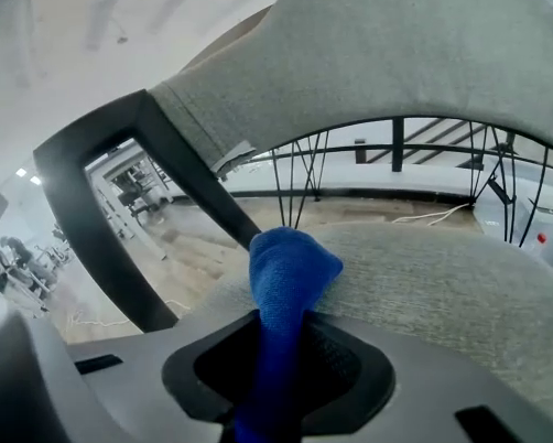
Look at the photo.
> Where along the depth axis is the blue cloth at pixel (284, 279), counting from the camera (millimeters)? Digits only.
94
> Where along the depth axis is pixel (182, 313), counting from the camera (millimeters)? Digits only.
645
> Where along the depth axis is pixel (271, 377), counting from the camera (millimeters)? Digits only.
73
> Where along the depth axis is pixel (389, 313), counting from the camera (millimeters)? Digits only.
87
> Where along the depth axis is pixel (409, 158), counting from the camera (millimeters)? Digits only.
1700
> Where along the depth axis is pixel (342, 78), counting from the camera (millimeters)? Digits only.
150
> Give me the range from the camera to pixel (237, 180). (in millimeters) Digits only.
1474
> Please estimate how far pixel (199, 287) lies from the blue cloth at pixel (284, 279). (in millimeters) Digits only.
805
